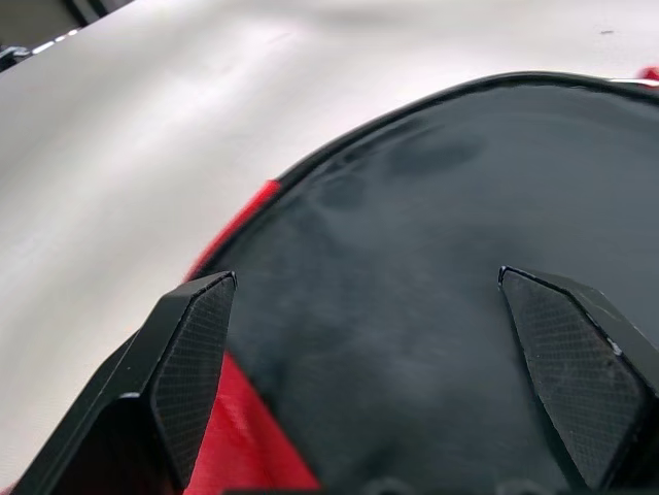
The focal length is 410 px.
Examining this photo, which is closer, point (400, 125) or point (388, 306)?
point (388, 306)

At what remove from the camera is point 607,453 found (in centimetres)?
6.5

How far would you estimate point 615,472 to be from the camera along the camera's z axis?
64 mm

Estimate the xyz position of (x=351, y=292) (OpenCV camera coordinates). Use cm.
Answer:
(0.9, 1.4, 12.7)

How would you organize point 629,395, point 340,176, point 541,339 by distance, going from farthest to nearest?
point 340,176 > point 541,339 > point 629,395

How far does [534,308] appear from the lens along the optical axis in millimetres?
89

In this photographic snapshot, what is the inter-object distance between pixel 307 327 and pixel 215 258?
56 millimetres

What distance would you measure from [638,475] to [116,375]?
0.263 feet

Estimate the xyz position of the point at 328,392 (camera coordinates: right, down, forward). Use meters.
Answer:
(0.001, 0.038, 0.107)

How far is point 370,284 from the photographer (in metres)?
0.127

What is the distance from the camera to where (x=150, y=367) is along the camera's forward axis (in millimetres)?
61

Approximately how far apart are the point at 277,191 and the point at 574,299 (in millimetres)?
124

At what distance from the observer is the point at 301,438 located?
10.2 cm

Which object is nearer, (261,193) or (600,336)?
(600,336)

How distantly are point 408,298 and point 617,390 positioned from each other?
6.0 cm

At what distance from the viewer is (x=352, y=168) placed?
17.6 centimetres

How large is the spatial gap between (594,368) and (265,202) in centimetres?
13.1

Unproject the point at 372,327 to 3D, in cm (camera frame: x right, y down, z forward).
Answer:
(1.4, 2.3, 11.7)

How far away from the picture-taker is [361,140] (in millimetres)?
186

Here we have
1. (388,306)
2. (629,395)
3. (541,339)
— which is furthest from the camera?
(388,306)

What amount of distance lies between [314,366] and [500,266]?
59mm

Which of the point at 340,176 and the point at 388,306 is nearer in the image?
the point at 388,306

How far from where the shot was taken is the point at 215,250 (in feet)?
0.525
